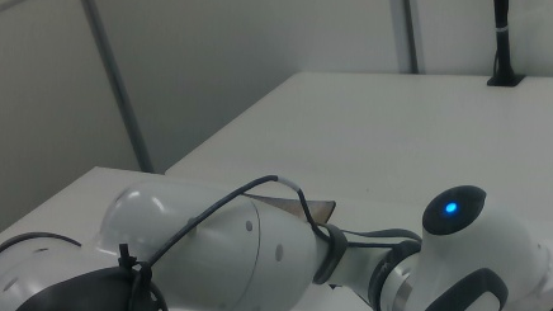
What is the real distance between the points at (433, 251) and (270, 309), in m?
0.20
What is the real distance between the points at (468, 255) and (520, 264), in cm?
6.8
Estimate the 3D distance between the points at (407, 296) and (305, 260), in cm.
17.0
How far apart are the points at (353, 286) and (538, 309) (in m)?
0.21
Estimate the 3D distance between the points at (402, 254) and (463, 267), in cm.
8.9
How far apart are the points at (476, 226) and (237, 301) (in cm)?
25.5
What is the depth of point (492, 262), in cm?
78.5
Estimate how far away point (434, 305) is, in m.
0.78
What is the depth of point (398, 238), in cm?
87.7
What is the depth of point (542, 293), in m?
0.83
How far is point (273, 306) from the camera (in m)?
0.67
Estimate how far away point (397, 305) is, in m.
0.81
